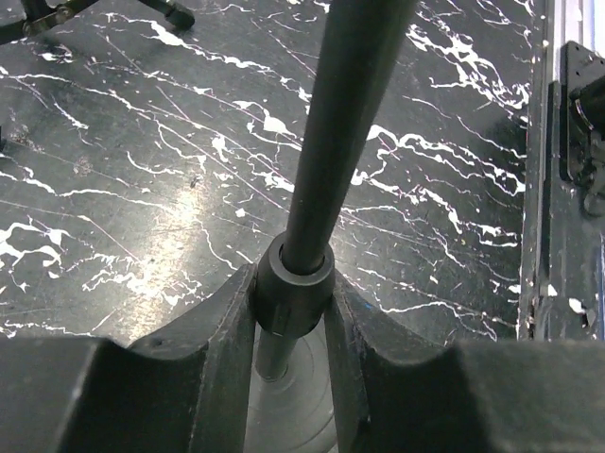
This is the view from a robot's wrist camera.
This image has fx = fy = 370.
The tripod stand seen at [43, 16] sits 25cm from the gripper's fingertips.
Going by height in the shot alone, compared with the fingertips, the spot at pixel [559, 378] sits lower.
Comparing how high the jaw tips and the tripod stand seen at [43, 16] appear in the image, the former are lower.
